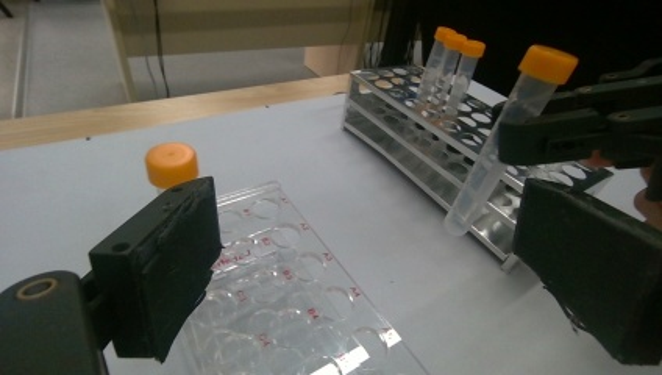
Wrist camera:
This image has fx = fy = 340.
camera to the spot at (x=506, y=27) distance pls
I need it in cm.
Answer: 112.2cm
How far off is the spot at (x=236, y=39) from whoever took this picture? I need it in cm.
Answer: 147.5cm
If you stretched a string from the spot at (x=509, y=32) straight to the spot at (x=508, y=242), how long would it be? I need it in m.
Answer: 1.110m
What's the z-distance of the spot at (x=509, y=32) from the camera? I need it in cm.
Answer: 111.8cm
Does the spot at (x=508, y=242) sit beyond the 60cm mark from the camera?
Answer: no
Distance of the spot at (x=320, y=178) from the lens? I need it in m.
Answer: 0.341m
